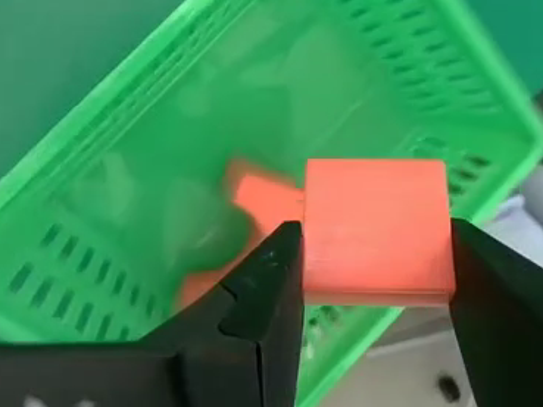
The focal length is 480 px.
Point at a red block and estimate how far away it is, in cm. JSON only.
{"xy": [375, 229], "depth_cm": 9.8}
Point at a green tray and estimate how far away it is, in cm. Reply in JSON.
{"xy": [143, 174], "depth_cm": 17.4}
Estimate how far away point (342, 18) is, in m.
0.184
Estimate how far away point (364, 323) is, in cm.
14.6
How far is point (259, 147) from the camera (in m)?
0.187
